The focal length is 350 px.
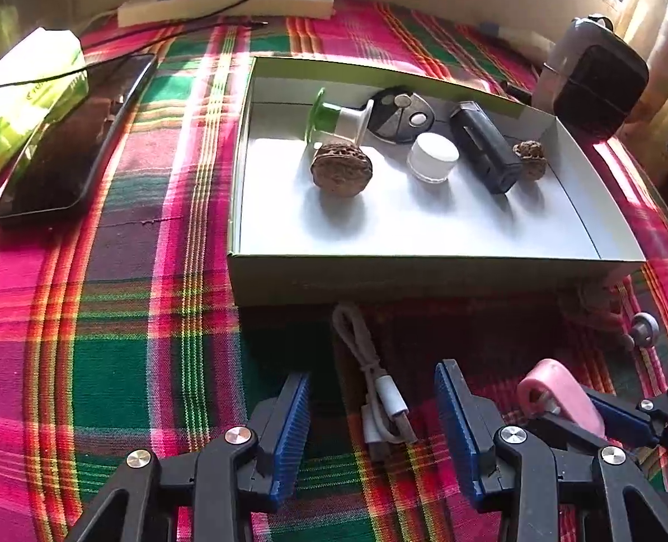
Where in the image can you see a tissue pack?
(12, 98)

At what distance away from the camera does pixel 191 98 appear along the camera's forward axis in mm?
197

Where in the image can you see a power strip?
(222, 0)

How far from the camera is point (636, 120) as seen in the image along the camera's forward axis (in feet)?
1.125

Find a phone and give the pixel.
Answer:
(74,142)

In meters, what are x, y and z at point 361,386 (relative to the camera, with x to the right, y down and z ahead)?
(0.010, 0.044, 0.127)

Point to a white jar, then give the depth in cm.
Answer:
[433,156], 17.5 cm

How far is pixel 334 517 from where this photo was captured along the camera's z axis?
9.9cm

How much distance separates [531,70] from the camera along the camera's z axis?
388mm

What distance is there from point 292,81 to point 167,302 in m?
0.149

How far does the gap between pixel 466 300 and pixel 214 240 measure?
120 millimetres

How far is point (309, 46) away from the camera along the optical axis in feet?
0.857

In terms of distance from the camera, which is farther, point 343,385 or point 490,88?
point 490,88

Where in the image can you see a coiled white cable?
(384, 405)

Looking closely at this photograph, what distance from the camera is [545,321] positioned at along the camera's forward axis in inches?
6.21

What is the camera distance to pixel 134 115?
0.597ft

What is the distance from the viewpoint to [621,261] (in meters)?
0.143

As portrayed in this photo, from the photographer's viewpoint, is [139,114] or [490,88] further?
[490,88]

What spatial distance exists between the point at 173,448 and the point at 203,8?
395 mm

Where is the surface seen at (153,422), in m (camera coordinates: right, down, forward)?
(-0.068, 0.054, 0.105)

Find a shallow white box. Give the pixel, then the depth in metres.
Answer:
(415, 260), 0.117 metres

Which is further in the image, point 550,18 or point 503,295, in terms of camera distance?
point 550,18

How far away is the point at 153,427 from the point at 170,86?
21.7 cm
